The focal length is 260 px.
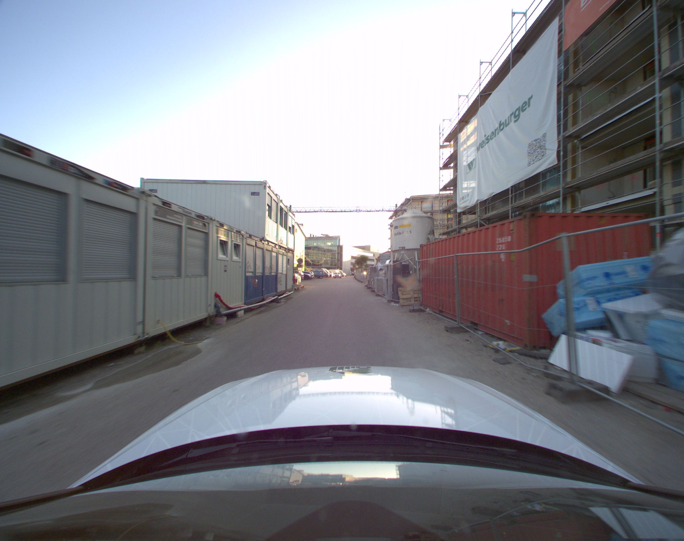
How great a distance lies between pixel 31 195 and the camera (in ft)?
10.3

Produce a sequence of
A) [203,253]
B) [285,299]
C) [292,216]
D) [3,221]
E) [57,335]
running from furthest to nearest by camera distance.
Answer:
[292,216] > [285,299] > [203,253] > [57,335] > [3,221]

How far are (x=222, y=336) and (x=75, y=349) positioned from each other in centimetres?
309

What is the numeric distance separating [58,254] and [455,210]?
76.6 ft

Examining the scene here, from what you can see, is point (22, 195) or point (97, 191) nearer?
point (22, 195)

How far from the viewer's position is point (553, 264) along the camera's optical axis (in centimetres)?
453

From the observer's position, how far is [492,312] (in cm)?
584

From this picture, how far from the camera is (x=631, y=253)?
4.64 metres

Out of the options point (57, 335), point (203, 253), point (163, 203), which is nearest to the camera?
point (57, 335)

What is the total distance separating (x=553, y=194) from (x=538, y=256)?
859cm

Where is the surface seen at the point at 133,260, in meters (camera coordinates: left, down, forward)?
(3.89, -0.15, 4.68)

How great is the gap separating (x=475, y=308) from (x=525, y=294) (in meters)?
1.60

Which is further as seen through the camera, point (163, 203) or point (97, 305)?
point (163, 203)

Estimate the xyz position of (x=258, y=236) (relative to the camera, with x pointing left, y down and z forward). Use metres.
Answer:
(4.09, -1.48, 11.81)

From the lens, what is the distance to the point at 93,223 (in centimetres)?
393

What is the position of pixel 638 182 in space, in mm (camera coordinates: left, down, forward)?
(-11732, -3414, 10287)

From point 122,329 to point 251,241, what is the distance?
6.42 m

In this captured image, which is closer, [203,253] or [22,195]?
[22,195]

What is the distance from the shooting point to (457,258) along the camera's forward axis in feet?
24.5

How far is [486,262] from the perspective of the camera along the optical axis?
6.14 metres

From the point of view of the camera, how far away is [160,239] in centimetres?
533

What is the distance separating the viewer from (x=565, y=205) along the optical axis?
1132 cm

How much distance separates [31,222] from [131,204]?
59.4 inches
